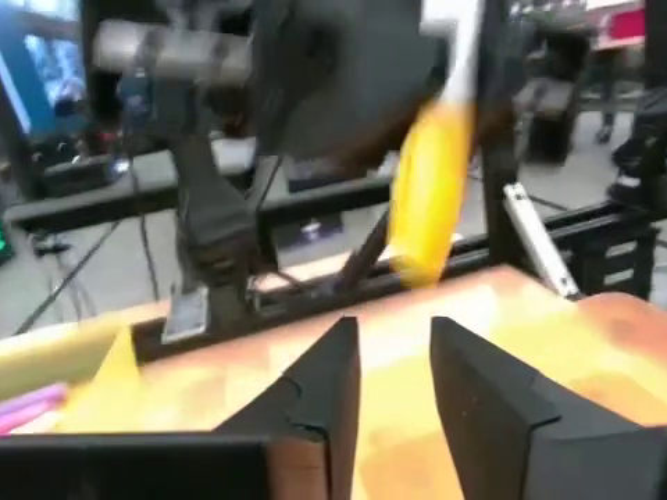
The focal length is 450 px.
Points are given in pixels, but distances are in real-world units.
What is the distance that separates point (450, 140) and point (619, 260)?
2.052ft

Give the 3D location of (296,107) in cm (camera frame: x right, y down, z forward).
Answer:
(-1.1, -4.4, 14.1)

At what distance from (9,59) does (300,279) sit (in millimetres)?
644

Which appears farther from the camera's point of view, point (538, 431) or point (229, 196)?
point (229, 196)

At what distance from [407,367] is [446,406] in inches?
9.66

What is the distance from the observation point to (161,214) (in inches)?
33.77

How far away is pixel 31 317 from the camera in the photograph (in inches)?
115.00

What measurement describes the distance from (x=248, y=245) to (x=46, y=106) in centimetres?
58.6

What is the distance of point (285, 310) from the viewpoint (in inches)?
21.43

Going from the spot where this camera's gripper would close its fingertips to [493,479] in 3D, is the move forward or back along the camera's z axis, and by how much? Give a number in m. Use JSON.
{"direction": "back", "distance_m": 0.040}

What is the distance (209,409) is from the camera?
42.0cm

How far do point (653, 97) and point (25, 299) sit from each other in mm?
3766

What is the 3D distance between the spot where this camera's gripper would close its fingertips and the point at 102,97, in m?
0.13

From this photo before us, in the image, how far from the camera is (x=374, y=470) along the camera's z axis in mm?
318

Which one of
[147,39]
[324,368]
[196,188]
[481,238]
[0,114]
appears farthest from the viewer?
[0,114]

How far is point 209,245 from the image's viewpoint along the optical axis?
50.6 cm

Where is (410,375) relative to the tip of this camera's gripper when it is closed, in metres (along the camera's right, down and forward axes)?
(0.043, 0.073, 0.220)

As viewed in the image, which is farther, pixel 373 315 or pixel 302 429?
pixel 373 315

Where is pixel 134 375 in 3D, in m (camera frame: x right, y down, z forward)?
(-0.209, 0.132, 0.475)

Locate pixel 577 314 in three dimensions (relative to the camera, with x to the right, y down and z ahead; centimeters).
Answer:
(19.5, 5.2, 35.2)

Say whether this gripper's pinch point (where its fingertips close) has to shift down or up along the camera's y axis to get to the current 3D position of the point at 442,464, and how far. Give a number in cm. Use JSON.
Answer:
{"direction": "down", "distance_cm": 13.1}

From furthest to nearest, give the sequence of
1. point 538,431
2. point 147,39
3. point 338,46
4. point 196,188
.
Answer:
point 196,188, point 147,39, point 338,46, point 538,431

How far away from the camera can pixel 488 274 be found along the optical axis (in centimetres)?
56.9

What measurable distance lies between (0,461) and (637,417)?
0.38 m

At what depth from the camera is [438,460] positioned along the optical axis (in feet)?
1.03

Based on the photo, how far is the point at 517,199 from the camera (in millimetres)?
550

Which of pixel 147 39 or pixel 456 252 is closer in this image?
pixel 147 39
